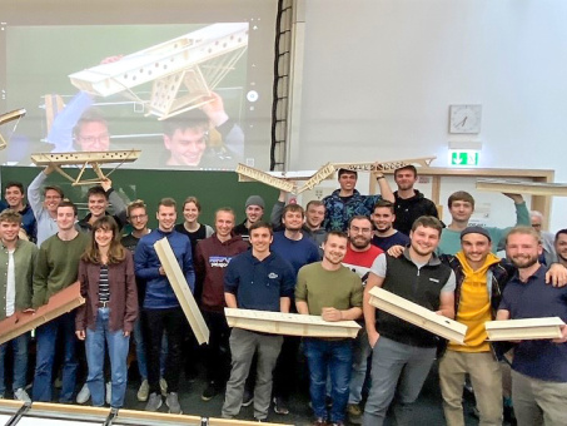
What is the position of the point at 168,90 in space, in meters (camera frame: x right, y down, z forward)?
(-1.44, -1.52, 5.61)

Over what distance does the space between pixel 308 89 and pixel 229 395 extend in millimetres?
4021

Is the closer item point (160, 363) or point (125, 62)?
point (160, 363)

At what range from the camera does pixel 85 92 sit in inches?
220

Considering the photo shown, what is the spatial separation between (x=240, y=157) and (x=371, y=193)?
1.64 meters

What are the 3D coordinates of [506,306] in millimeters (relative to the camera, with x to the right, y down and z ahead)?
(1197, 514, 2798)

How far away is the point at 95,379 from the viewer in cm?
309

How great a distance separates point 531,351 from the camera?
9.12ft

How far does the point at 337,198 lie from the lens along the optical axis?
4.31 meters

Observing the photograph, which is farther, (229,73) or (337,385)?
(229,73)

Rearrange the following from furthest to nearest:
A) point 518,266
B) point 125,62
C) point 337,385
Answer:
point 125,62
point 337,385
point 518,266

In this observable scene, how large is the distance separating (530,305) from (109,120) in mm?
4837

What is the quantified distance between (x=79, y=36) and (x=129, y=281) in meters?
3.92

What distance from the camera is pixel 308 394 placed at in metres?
3.95

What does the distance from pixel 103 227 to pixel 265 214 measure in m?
2.40

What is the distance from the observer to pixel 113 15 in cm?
552

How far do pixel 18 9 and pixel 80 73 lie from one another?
46.0 inches

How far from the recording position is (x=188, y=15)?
218 inches

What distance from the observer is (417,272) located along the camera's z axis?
2.91 meters

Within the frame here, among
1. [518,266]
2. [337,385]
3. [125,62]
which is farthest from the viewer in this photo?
[125,62]

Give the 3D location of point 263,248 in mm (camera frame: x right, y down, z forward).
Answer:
(-150, 242, 3169)

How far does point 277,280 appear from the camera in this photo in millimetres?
3168

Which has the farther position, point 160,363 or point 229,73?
point 229,73
